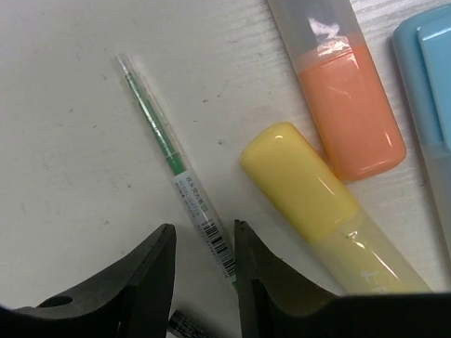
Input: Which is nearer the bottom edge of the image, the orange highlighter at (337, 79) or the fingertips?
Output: The fingertips are nearer the bottom of the image than the orange highlighter at (337, 79).
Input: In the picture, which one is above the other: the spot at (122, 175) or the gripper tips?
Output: In the picture, the spot at (122, 175) is above the gripper tips.
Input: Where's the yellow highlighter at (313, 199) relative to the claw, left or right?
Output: The yellow highlighter at (313, 199)? right.
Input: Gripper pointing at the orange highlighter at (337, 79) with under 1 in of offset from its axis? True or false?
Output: false
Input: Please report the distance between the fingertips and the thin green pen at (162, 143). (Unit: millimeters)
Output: I'd put it at 39 mm.
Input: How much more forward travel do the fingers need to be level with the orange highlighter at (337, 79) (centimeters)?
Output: Approx. 1.8 cm.
